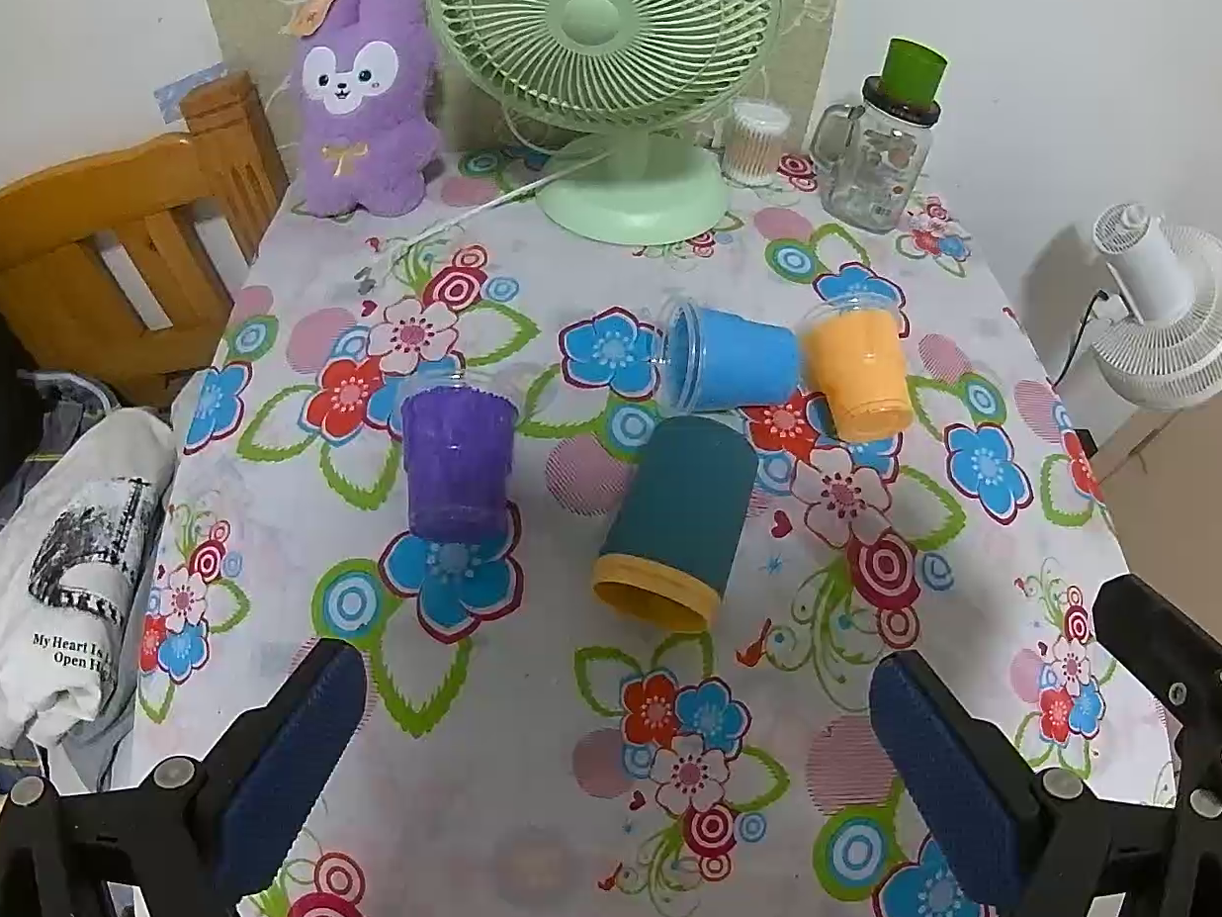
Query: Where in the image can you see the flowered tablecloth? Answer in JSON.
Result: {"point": [508, 818]}
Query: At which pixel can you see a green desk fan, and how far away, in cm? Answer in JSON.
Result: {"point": [608, 39], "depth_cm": 29.1}
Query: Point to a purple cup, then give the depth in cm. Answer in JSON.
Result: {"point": [455, 462], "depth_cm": 31.0}
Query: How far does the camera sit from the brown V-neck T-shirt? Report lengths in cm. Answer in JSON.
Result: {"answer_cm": null}
